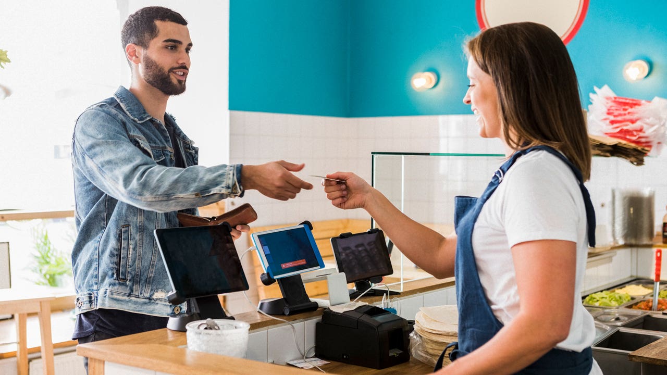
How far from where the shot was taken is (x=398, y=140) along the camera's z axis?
19.0ft

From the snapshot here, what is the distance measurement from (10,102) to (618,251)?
3.90m

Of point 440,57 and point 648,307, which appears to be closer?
point 648,307

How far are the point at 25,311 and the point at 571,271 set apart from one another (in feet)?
9.91

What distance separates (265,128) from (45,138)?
1583 millimetres

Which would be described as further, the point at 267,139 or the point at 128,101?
the point at 267,139

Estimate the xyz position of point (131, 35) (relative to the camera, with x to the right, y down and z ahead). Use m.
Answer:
(-0.64, -0.48, 2.12)

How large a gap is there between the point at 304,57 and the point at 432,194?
331 centimetres

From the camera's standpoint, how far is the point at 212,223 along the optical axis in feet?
6.62

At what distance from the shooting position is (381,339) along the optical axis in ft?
6.19

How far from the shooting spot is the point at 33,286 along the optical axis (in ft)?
12.5

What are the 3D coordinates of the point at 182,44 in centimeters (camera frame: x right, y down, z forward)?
(-48, -46, 216)

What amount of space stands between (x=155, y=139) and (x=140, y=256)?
0.36 meters

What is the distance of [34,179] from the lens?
4.44 m

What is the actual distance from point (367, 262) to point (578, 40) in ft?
11.1

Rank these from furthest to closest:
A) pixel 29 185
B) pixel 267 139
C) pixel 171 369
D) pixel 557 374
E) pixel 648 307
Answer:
pixel 267 139, pixel 29 185, pixel 648 307, pixel 171 369, pixel 557 374

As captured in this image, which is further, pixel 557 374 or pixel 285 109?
pixel 285 109

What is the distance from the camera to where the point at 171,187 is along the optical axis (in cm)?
168

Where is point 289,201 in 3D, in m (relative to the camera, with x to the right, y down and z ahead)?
(-0.35, 0.11, 5.42)

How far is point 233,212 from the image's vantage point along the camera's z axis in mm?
2135

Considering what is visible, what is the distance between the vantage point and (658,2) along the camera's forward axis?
459 cm

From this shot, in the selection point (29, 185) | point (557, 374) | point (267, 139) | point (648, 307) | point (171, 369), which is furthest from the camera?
point (267, 139)

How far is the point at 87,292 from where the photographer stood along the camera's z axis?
190cm
